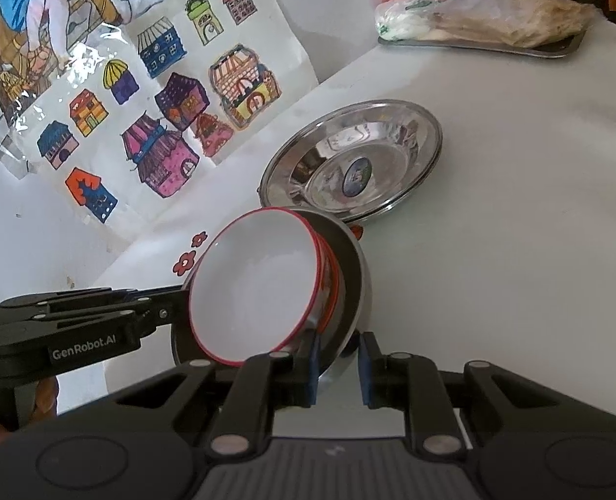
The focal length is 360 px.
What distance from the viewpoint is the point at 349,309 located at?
0.155 metres

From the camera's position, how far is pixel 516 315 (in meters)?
0.189

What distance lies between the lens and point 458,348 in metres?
0.197

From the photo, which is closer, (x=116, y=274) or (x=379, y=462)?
(x=379, y=462)

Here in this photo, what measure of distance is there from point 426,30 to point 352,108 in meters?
0.214

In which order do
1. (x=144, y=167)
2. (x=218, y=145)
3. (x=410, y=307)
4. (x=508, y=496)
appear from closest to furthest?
(x=508, y=496), (x=410, y=307), (x=144, y=167), (x=218, y=145)

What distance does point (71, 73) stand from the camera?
0.327m

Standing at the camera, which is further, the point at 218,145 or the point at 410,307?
the point at 218,145

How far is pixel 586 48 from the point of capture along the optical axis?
11.32 inches

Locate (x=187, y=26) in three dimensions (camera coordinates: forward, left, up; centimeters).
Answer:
(37.6, 15.9, 28.2)

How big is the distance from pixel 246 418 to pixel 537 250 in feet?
0.714

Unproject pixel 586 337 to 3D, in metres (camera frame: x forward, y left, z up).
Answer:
(0.157, -0.158, -0.051)

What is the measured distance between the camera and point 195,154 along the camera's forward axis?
0.470m

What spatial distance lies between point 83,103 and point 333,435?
441mm

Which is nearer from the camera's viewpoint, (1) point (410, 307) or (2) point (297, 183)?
(1) point (410, 307)

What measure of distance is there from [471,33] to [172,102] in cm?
39.8

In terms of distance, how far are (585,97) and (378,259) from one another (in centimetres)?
26.9

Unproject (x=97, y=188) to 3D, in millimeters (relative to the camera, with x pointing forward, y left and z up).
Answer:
(414, 279, 80)

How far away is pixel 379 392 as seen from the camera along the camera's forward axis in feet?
0.300

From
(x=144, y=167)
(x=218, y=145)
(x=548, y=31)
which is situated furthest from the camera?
(x=218, y=145)

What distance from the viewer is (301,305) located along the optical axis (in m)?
0.156

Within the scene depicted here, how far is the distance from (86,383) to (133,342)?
290 millimetres

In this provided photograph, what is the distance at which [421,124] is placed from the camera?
11.45 inches
